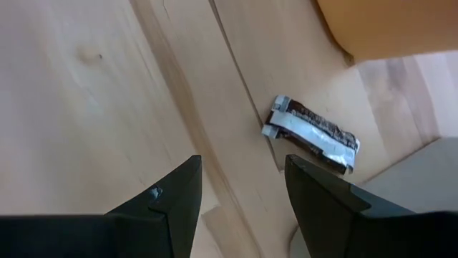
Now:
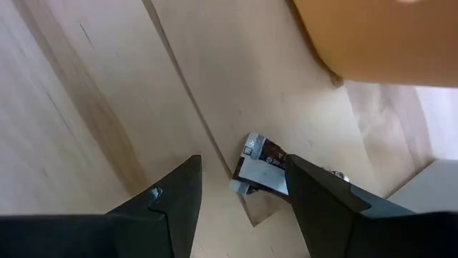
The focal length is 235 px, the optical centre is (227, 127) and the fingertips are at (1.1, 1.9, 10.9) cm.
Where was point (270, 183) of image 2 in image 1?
[294, 128]
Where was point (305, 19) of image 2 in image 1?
[322, 6]
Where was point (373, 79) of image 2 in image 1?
[378, 54]
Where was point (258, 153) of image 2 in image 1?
[285, 107]
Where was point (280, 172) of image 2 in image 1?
[303, 122]
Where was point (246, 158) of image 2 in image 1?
[275, 112]
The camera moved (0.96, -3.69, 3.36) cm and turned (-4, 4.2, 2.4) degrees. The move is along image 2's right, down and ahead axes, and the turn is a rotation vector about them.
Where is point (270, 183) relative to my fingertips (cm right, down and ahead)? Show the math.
Match in image 1: (294, 128)
Lens distortion: small
With the camera's turn undone = (294, 128) rotated by (4, -4.2, -2.4) degrees = (276, 109)
Parallax in y = 109 - 183 = -74 px
Pixels from centre = 109 - 127 = -18 px
Depth = (focal length * move down - pixels from centre * move ahead) / parallax = (235 * (-3.69) - (-18) * 3.36) / (-74) = (-867.15 - (-60.48)) / (-74) = -806.67 / (-74) = 10.9 cm
Right of the camera = (x - centre x) * depth / focal length = (270 - 227) * 10.9 / 235 = 2.0 cm
Down from the camera = (y - centre y) * depth / focal length = (183 - 127) * 10.9 / 235 = 2.6 cm
Offset = (right, down, depth) - fingertips = (2.0, 2.6, 10.9) - (1.1, 1.9, 10.9) = (0.9, 0.7, 0.0) cm
Would the fingertips close on that exact spot? yes
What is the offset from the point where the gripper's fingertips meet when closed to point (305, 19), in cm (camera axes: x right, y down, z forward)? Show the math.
Match in image 1: (322, 6)
Lens distortion: small
With the camera's turn undone = (322, 6) rotated by (4, -4.2, -2.4) degrees = (300, -16)
Parallax in y = -16 - 19 = -35 px
Pixels from centre = -16 - 127 = -143 px
Depth = (focal length * move down - pixels from centre * move ahead) / parallax = (235 * (-3.69) - (-143) * 3.36) / (-35) = (-867.15 - (-480.48)) / (-35) = -386.67 / (-35) = 11.0 cm
Right of the camera = (x - centre x) * depth / focal length = (305 - 227) * 11.0 / 235 = 3.7 cm
Down from the camera = (y - centre y) * depth / focal length = (19 - 127) * 11.0 / 235 = -5.1 cm
Offset = (right, down, depth) - fingertips = (3.7, -5.1, 11.0) - (1.1, 1.9, 10.9) = (2.6, -7.0, 0.1) cm
Would the fingertips close on that exact spot? no
